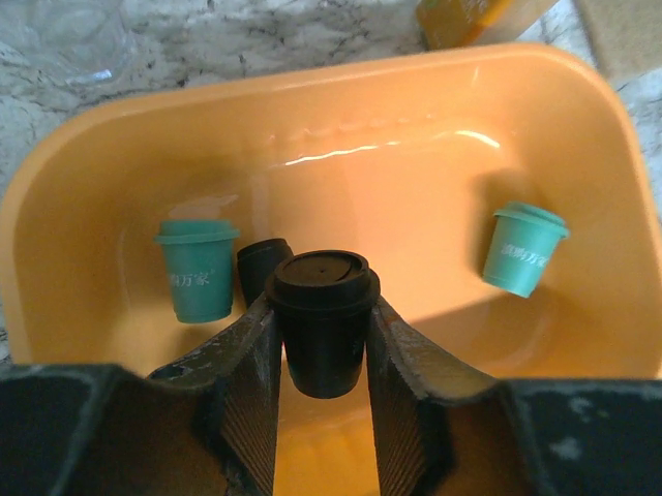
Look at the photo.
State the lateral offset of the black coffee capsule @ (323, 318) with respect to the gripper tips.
Right 0.4 cm.
